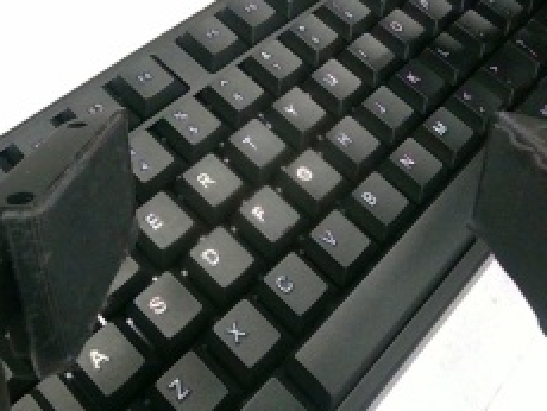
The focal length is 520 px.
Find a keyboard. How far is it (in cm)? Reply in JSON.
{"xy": [310, 100], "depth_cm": 16.8}
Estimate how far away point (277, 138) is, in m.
0.160
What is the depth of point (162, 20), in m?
0.203
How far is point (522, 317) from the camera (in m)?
0.162
